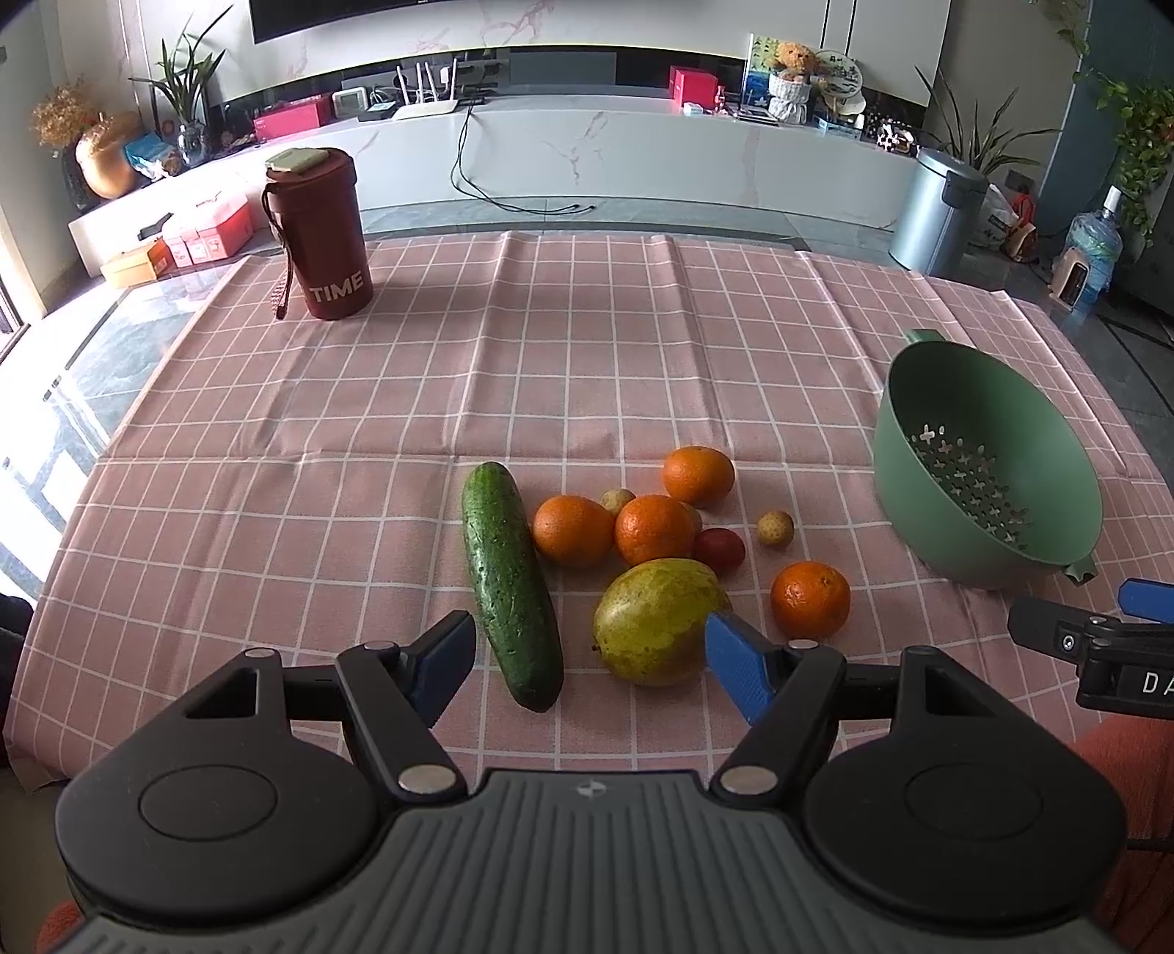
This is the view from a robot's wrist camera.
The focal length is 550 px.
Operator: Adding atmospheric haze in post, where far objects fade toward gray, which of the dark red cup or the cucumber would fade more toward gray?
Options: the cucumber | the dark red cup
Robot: the dark red cup
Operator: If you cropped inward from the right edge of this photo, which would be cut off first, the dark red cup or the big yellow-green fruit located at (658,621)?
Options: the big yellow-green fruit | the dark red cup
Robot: the big yellow-green fruit
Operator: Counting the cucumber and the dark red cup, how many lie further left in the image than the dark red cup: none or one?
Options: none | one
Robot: none
